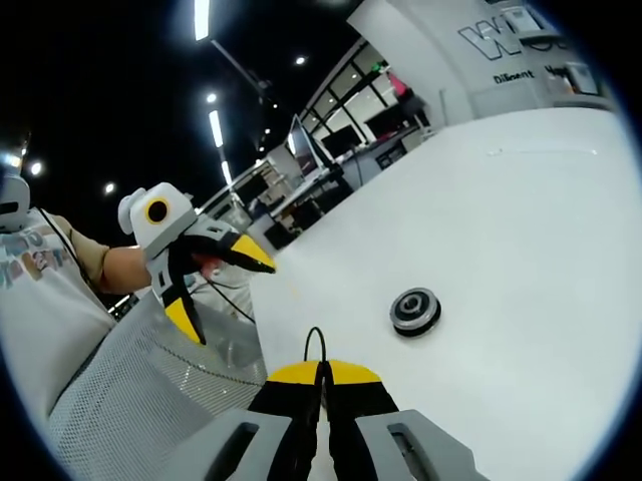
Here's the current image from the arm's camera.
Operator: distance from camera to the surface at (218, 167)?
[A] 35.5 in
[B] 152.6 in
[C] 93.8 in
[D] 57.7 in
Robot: B
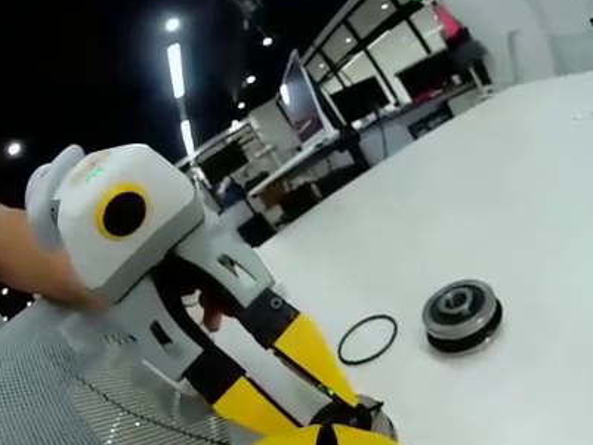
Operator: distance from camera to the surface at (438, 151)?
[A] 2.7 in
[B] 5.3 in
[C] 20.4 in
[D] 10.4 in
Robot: C
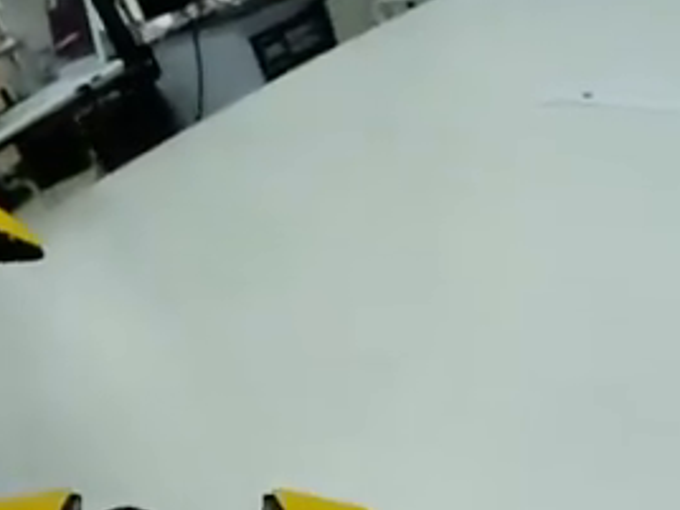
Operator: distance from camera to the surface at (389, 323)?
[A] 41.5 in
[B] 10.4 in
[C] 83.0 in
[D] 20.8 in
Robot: B
